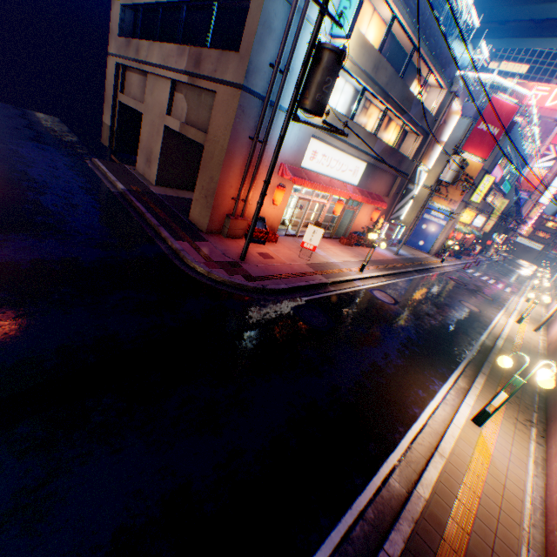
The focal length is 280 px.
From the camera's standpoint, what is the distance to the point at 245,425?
522 cm

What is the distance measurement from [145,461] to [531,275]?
65334 mm

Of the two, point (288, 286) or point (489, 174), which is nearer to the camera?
point (288, 286)

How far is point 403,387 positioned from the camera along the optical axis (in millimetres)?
7914

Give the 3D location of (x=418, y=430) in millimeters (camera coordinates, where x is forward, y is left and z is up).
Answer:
(6652, -3337, -3628)

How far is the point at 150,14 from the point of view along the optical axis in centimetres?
1589

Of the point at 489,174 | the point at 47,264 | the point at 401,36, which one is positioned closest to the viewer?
the point at 47,264

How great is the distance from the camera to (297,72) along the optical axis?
11.1 m

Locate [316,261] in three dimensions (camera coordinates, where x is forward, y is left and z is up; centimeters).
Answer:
(1431, -195, 87)

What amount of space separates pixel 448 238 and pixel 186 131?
2762 cm

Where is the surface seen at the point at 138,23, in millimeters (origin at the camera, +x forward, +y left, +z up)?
(15844, 7947, 14532)

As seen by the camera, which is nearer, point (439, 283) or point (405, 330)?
point (405, 330)

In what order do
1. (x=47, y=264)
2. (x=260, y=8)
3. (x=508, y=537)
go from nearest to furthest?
(x=508, y=537) → (x=47, y=264) → (x=260, y=8)

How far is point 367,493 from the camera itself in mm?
4898

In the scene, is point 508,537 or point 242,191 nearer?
point 508,537

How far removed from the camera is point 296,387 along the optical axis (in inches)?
255

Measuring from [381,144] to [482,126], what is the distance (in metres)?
13.4

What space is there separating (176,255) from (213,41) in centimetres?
965

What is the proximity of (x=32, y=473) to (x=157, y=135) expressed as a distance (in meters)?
16.2

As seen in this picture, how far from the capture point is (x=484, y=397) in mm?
8547

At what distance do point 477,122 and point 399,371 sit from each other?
83.8ft

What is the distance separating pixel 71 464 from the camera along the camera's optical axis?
3814 mm

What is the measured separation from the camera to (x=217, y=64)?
10.9 m
